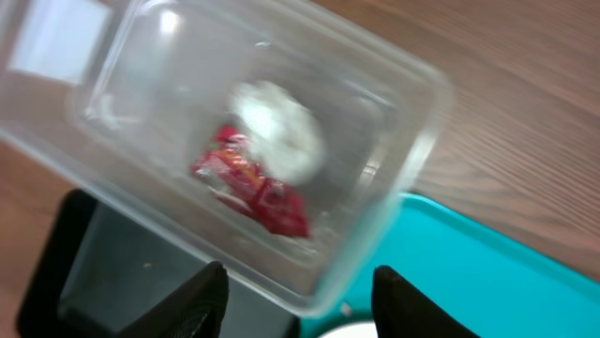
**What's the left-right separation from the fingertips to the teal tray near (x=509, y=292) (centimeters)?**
20.0 right

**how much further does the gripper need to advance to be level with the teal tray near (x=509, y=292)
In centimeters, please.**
13.8

